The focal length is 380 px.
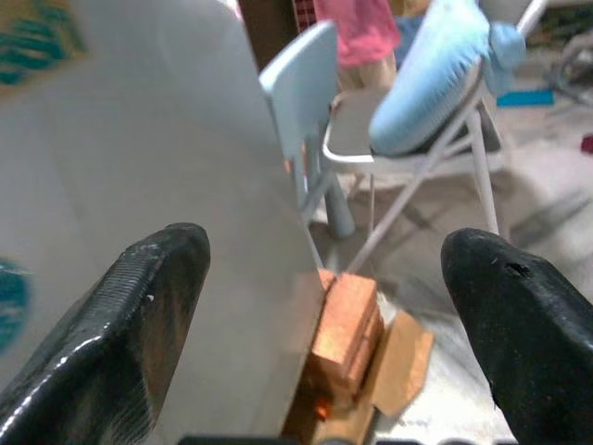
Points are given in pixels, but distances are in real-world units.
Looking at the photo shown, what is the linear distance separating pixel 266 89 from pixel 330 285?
0.428 metres

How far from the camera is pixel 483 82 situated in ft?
2.023

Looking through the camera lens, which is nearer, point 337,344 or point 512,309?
point 512,309

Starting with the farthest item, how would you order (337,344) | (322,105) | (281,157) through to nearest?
(322,105)
(337,344)
(281,157)

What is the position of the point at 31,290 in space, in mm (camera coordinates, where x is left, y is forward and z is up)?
(170, 240, -44)

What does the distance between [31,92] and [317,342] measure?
2.061 feet

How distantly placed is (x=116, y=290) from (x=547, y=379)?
75mm

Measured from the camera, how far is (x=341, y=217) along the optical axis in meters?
1.125

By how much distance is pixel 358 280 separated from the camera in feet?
2.698

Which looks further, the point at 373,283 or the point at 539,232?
the point at 539,232

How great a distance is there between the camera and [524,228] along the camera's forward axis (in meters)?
1.043

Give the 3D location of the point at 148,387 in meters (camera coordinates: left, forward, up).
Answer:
(0.027, 0.068, -0.030)

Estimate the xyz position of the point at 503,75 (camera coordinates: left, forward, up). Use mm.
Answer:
(-330, 602, 235)

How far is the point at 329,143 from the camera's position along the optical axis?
861mm

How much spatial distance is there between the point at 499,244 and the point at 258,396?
0.515m

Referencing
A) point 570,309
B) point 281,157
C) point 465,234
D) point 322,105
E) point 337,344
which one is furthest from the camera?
point 322,105

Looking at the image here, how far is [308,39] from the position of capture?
75.5 cm

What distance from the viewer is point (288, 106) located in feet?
2.307

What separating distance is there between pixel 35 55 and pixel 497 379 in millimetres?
286

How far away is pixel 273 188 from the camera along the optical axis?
21.76 inches

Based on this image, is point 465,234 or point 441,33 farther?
point 441,33

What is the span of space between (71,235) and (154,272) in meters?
0.235

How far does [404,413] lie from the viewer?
777 mm
